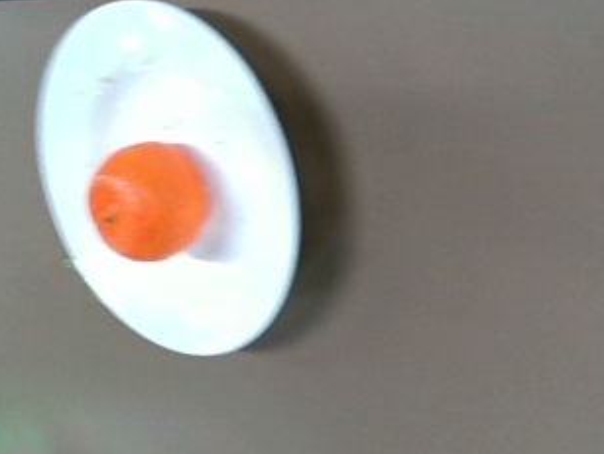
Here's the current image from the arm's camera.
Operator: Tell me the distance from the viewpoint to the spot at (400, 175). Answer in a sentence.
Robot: Its depth is about 15.9 inches.
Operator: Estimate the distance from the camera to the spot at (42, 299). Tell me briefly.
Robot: Somewhere near 26.1 inches.
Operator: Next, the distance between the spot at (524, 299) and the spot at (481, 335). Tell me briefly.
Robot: Close to 1.4 inches.
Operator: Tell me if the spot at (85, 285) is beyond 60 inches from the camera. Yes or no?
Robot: no
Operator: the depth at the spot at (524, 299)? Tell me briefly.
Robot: Roughly 14.9 inches.
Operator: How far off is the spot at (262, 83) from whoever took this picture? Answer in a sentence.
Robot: I'd estimate 17.6 inches.
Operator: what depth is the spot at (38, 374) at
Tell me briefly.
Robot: About 27.7 inches.
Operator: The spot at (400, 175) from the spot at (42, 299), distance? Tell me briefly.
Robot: Straight line: 15.3 inches.
